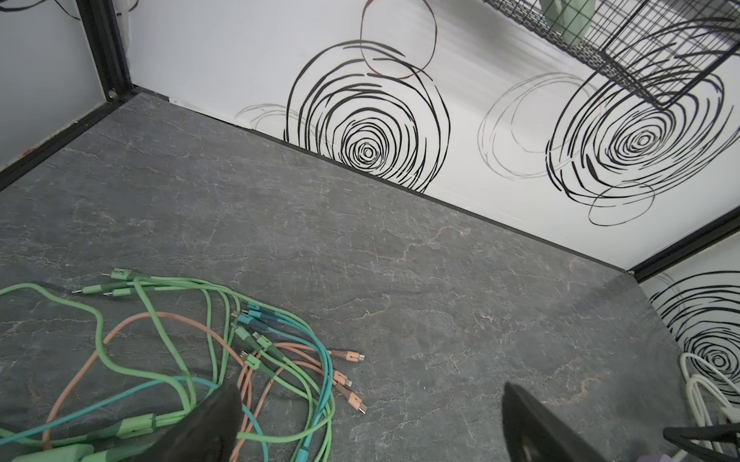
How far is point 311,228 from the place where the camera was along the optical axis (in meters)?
0.418

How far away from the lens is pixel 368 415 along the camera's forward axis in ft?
0.960

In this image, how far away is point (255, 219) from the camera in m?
0.389

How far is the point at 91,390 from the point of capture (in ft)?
0.753

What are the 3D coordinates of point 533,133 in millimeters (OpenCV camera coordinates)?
(304, -170, 526)

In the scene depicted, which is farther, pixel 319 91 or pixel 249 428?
pixel 319 91

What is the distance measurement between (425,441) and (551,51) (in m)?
0.540

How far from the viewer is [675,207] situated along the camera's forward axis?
0.606 metres

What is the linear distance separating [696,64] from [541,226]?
1.108ft

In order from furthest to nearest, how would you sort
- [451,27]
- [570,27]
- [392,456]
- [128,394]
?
1. [451,27]
2. [570,27]
3. [392,456]
4. [128,394]

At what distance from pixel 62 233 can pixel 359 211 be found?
35.6cm

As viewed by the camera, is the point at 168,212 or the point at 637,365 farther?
the point at 637,365

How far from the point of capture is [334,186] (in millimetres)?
492

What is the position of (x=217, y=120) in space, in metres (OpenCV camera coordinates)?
(-0.263, -0.178, 0.491)

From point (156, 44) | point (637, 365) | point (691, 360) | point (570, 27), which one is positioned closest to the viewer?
point (570, 27)

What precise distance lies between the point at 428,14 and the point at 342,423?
514 millimetres

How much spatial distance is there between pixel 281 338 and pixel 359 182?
0.987 ft

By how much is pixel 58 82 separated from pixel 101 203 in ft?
0.695

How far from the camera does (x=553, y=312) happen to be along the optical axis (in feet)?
1.649

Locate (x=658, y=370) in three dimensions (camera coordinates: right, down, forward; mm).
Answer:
(530, 239, 511)

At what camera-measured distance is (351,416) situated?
28.7 centimetres

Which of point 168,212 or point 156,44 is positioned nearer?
point 168,212

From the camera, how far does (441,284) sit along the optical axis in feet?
1.460
